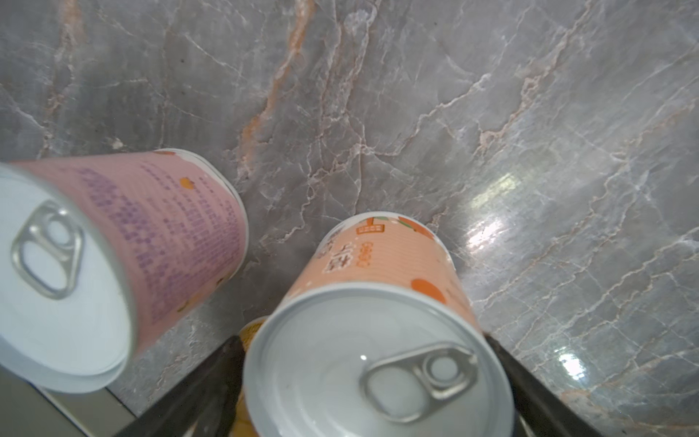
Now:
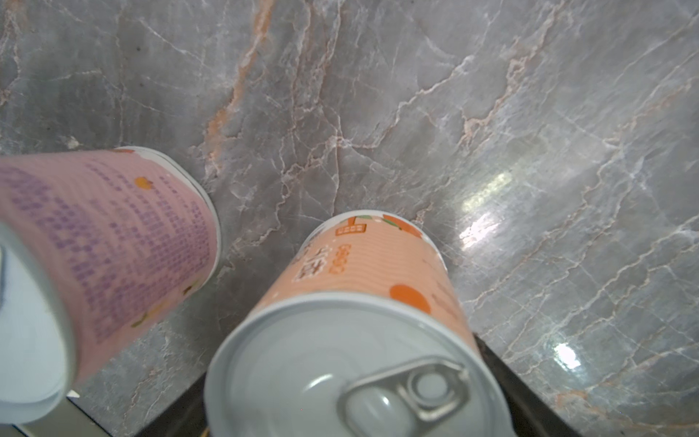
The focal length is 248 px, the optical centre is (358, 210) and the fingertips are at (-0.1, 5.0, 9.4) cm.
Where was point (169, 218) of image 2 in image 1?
[208, 215]
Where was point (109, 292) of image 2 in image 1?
[163, 280]
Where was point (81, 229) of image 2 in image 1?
[142, 223]
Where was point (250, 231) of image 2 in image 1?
[276, 229]
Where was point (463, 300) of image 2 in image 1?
[474, 300]
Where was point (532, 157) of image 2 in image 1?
[543, 168]
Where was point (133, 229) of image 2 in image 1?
[181, 225]
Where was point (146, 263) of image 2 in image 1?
[191, 255]
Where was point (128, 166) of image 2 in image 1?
[173, 167]
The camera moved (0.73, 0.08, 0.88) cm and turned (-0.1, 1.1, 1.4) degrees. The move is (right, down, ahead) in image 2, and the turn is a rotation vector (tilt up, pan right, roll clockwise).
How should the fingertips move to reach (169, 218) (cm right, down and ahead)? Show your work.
Match in image 1: (208, 215)
Lens distortion: small
With the camera's turn undone = (208, 215) rotated by (0.1, -1.1, -1.4) degrees = (202, 218)
Disparity in x = 202 − 169 = 33 px
Pixels from centre = 202 − 358 = -156 px
Depth = (focal length × move right − pixels from centre × move ahead) ÷ disparity = (248 × 0.73 − (-156) × 0.88) ÷ 33 = (181.04 − (-137.28)) ÷ 33 = 318.32 ÷ 33 = 9.6 cm
Right of the camera = (x − centre x) × depth ÷ focal length = (169 − 358) × 9.6 ÷ 248 = -7.3 cm
Down from the camera = (y − centre y) × depth ÷ focal length = (218 − 210) × 9.6 ÷ 248 = 0.3 cm
From the fingertips = (right, down, depth) − fingertips = (-7.3, 0.3, 9.6) − (-0.1, 5.0, 9.4) = (-7.2, -4.7, 0.2) cm
Between the fingers? no
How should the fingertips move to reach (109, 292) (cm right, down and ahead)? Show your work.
Match in image 1: (163, 280)
Lens distortion: small
With the camera's turn undone = (163, 280) rotated by (0.1, -1.1, -1.4) degrees = (157, 285)
Disparity in x = 157 − 109 = 48 px
Pixels from centre = 157 − 358 = -201 px
Depth = (focal length × move right − pixels from centre × move ahead) ÷ disparity = (248 × 0.73 − (-201) × 0.88) ÷ 48 = (181.04 − (-176.88)) ÷ 48 = 357.92 ÷ 48 = 7.5 cm
Right of the camera ≈ -7.6 cm
Down from the camera ≈ 2.3 cm
From the fingertips = (right, down, depth) − fingertips = (-7.6, 2.3, 7.5) − (-0.1, 5.0, 9.4) = (-7.5, -2.7, -1.9) cm
Between the fingers? no
